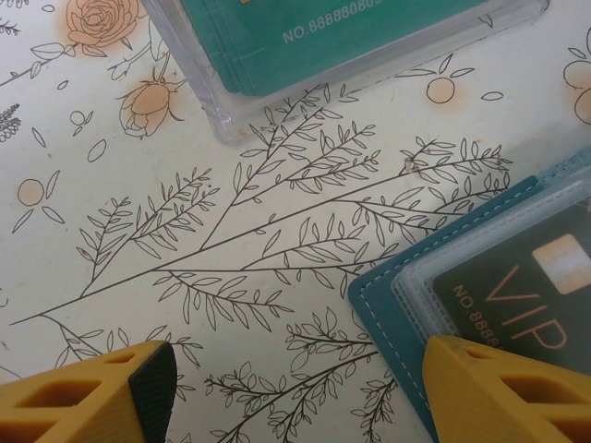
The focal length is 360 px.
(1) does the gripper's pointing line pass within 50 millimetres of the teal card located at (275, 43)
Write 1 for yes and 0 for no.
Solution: 0
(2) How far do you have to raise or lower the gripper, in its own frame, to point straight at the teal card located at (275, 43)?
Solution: up 7.3 centimetres
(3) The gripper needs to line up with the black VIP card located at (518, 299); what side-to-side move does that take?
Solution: right 5.2 centimetres
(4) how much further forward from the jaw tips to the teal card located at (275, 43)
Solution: approx. 3.5 centimetres
